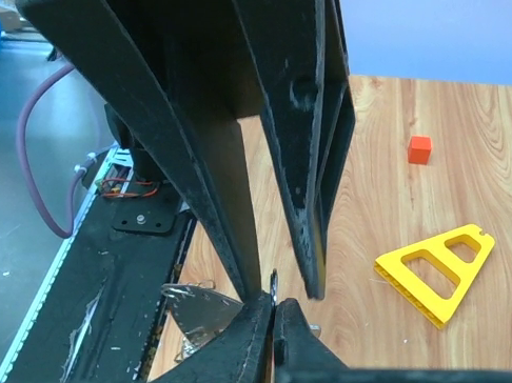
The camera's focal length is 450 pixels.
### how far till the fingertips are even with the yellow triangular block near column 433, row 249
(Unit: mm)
231 mm

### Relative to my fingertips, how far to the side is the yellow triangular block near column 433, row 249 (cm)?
right: 15.6 cm

